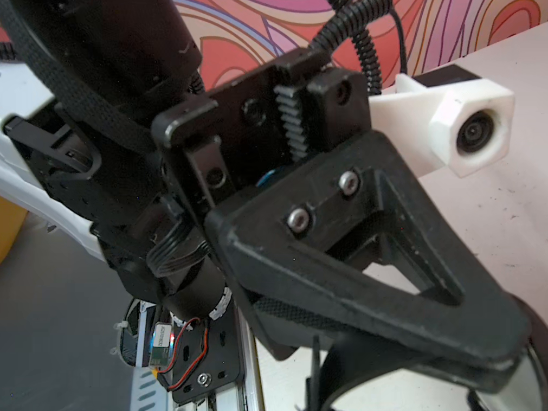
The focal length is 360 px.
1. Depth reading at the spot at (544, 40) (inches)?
20.8 inches
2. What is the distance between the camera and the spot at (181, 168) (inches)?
4.8 inches
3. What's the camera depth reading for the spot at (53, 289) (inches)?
20.9 inches
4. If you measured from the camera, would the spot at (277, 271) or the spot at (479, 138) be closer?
The spot at (277, 271)
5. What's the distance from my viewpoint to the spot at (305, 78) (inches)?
5.2 inches
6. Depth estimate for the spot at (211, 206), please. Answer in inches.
4.9 inches
